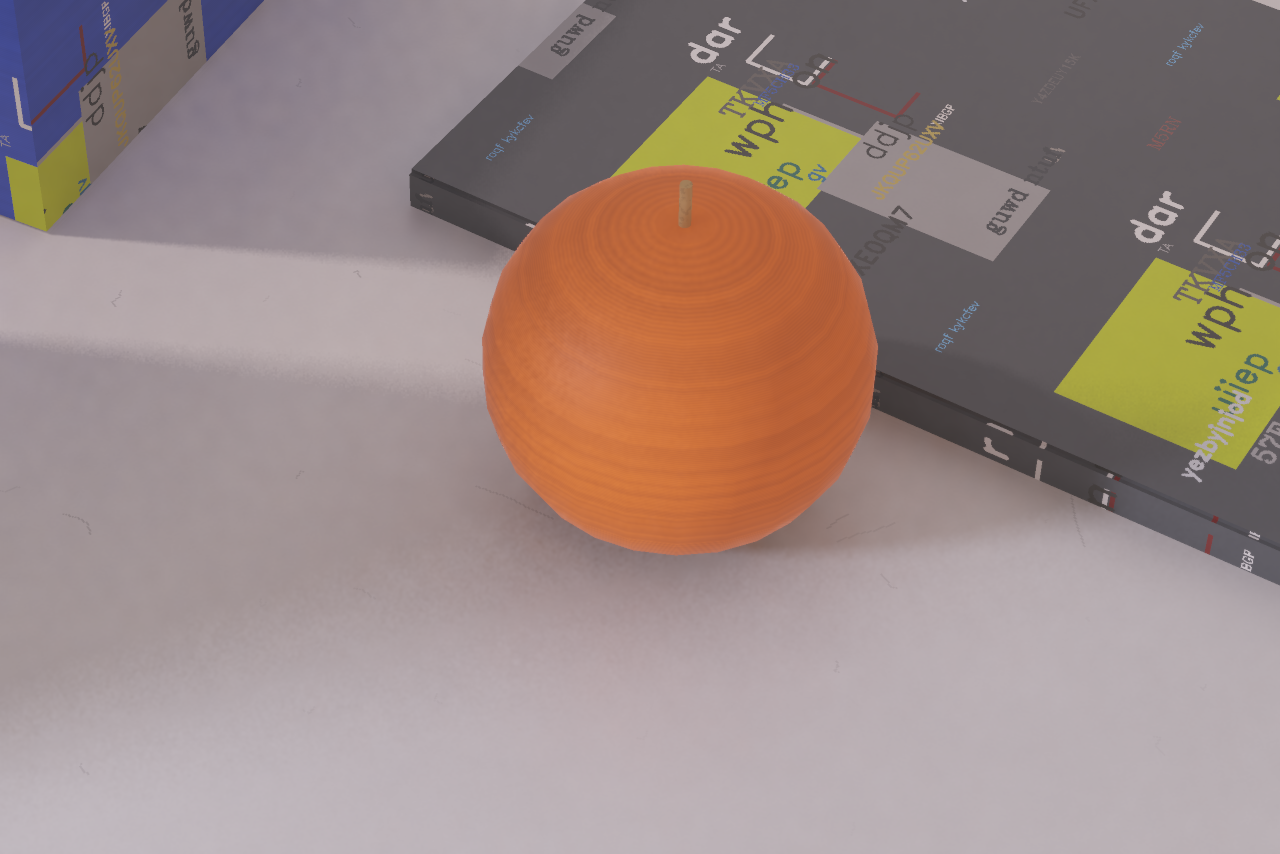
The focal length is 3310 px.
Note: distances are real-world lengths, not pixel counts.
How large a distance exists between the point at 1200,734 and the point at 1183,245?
0.132m

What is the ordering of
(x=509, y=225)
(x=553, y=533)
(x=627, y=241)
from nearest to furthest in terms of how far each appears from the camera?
(x=627, y=241), (x=553, y=533), (x=509, y=225)

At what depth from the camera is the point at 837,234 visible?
73.5 centimetres

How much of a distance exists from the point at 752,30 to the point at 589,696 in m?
0.201

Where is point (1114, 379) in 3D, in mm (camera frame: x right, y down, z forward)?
(101, -10, 704)

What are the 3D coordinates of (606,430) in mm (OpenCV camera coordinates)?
(-6, 1, 634)

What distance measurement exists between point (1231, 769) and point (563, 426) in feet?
0.479

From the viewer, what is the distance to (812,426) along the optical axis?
641mm

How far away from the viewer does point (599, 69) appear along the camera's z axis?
774 mm

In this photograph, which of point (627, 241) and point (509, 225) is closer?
point (627, 241)

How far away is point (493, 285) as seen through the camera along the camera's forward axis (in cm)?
73.6

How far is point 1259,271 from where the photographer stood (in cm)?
72.9

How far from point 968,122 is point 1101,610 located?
14.2cm

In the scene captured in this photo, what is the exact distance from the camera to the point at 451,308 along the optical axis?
2.398ft

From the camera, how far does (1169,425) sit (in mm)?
695

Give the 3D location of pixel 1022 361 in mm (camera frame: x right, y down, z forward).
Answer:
(82, -14, 707)

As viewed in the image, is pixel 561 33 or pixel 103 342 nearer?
pixel 103 342

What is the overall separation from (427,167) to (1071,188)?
0.478 ft

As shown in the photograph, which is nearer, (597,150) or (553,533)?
(553,533)

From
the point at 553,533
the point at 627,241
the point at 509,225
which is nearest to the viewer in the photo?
the point at 627,241

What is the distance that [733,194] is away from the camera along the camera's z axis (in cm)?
65.1

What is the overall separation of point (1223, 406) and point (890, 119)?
0.372 ft

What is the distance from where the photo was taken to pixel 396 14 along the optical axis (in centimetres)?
80.4
